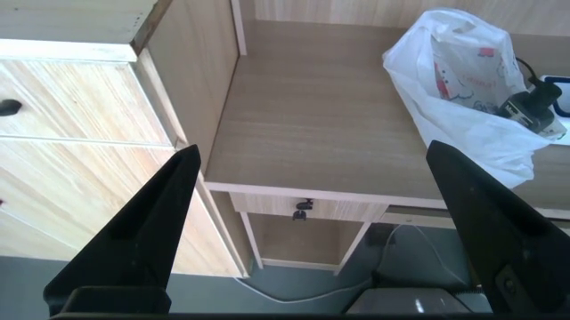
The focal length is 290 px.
Q1. Find the distance between pixel (208, 52) and the camera.
A1. Roughly 46.8 cm.

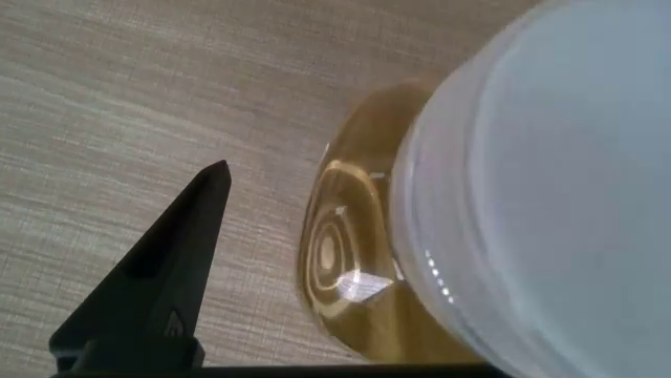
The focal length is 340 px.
Q2. Find the distance between pixel (103, 269) and the camera.
A2. Roughly 18.8 cm.

